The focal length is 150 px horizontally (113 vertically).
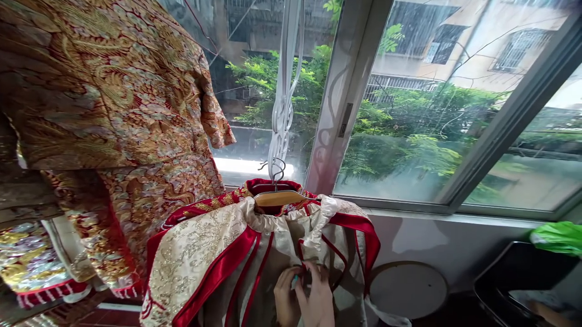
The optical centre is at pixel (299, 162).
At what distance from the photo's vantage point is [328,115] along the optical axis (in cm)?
62.0

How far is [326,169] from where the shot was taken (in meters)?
0.735

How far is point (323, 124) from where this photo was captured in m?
0.638

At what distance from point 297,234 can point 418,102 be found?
9.822 ft

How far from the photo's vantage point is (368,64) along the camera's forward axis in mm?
531

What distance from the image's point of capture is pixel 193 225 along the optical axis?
0.282 m

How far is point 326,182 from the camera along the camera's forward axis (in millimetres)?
766

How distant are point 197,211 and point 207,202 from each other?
3.0 centimetres

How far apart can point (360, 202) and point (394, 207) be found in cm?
18.2

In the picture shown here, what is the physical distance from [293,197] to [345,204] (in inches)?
5.10

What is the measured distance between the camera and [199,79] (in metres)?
0.444

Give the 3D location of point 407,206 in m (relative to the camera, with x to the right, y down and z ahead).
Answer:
(0.649, 0.352, 0.872)

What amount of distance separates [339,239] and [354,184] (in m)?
0.512

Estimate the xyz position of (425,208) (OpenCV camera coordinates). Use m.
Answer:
(0.759, 0.369, 0.871)

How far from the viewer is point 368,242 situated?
378 mm

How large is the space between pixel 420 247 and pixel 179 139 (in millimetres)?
1534

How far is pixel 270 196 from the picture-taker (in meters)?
0.308

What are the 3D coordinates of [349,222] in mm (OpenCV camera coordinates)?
(119, 190, 343)
